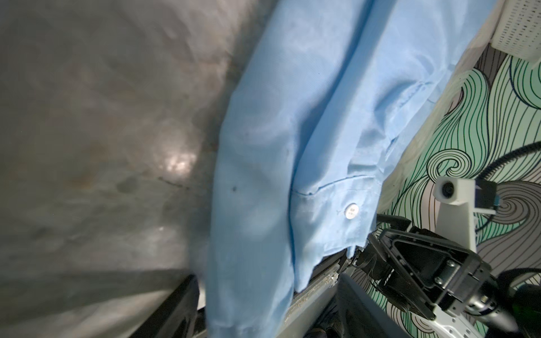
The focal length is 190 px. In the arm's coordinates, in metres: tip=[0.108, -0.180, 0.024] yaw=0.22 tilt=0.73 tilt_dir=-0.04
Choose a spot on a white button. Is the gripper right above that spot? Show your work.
White button: at (352, 210)
Spot straight below the gripper: (237, 249)
Gap right in the picture ≈ 0.063 m
Gap up in the picture ≈ 0.011 m
Picture right, in the arm's axes = (cos(yaw), sin(yaw)) = (cos(0.22), sin(0.22)) = (0.976, 0.218)
Picture up, in the arm's axes = (-sin(yaw), cos(yaw)) = (-0.218, 0.976)
Move = gap right · picture right + gap up · picture up = 0.063 · (0.976, 0.218) + 0.011 · (-0.218, 0.976) = (0.059, 0.024) m
Target = tip + move = (0.108, -0.180) + (0.059, 0.024) = (0.167, -0.156) m
Distance to move = √(0.059² + 0.024²) = 0.064 m
Lined up (within 0.02 m)? 0.064 ≥ 0.02, so no
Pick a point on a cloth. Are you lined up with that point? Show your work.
Cloth: at (346, 76)
Spot straight below the gripper: (237, 249)
Gap right in the picture ≈ 0.047 m
Gap up in the picture ≈ 0.081 m
Picture right, in the arm's axes = (cos(yaw), sin(yaw)) = (cos(0.22), sin(0.22)) = (0.976, 0.218)
Picture up, in the arm's axes = (-sin(yaw), cos(yaw)) = (-0.218, 0.976)
Move = gap right · picture right + gap up · picture up = 0.047 · (0.976, 0.218) + 0.081 · (-0.218, 0.976) = (0.028, 0.089) m
Target = tip + move = (0.108, -0.180) + (0.028, 0.089) = (0.136, -0.091) m
Distance to move = √(0.028² + 0.089²) = 0.093 m
Lined up (within 0.02 m)? 0.093 ≥ 0.02, so no
